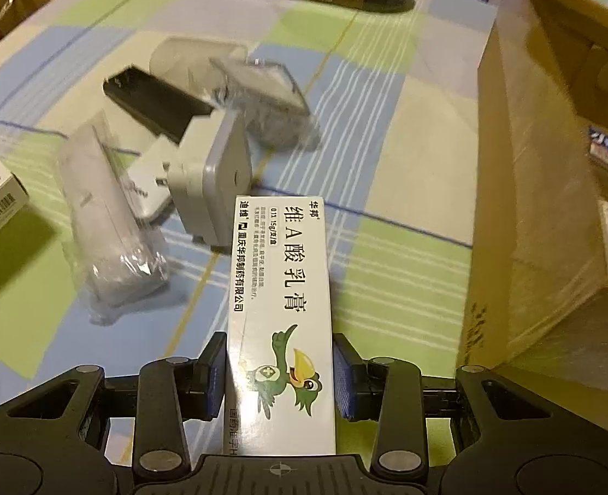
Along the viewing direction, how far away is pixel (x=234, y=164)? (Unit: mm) I'd estimate 216 millimetres.
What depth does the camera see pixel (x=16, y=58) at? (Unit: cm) Somewhere near 35 centimetres.
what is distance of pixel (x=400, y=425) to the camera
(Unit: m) Pixel (x=400, y=425) sits about 0.07 metres away.
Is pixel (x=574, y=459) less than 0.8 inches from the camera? No.
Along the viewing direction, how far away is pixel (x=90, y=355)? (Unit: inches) Somewhere near 8 inches.
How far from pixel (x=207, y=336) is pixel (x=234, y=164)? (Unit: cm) About 9 centimetres.
